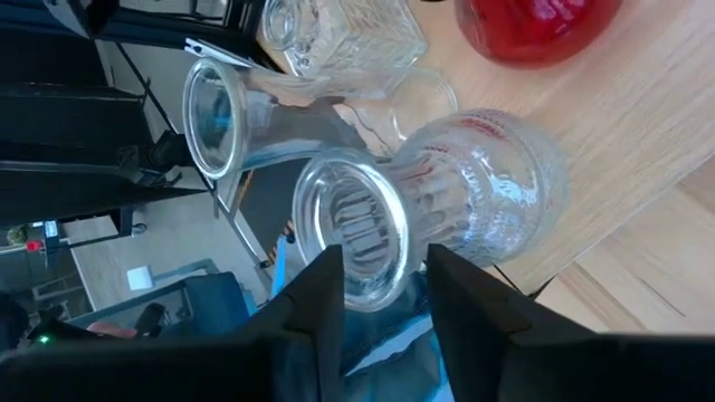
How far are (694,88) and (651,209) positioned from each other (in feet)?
0.55

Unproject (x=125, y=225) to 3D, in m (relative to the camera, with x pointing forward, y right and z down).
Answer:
(2.786, -1.785, 0.178)

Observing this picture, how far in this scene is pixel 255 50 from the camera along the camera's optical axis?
588mm

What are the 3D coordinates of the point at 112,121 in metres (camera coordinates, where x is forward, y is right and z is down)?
(2.409, -1.636, -0.543)

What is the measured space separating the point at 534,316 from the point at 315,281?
0.141ft

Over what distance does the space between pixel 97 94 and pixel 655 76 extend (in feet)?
9.80

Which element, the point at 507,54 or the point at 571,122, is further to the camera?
the point at 571,122

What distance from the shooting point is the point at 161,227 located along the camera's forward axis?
9.719 ft

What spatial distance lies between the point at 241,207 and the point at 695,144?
1987 mm

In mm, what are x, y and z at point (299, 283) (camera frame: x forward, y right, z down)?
(78, -12, 17)

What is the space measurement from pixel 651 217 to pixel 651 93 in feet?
0.56

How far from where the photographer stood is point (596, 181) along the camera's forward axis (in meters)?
0.18

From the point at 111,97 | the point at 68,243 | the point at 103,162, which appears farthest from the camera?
the point at 68,243

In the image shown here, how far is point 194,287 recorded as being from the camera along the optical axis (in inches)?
57.90

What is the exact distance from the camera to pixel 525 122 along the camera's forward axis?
0.20 metres

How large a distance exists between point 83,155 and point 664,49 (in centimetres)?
70.1

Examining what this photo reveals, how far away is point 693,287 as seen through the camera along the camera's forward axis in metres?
0.27

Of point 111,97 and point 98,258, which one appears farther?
point 98,258

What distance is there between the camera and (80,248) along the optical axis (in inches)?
127.01

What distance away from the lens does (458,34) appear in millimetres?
217

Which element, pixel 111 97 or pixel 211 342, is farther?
pixel 111 97

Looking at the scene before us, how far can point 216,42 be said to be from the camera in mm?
537

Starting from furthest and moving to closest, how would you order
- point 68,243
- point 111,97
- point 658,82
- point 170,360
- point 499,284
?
point 68,243
point 111,97
point 658,82
point 499,284
point 170,360
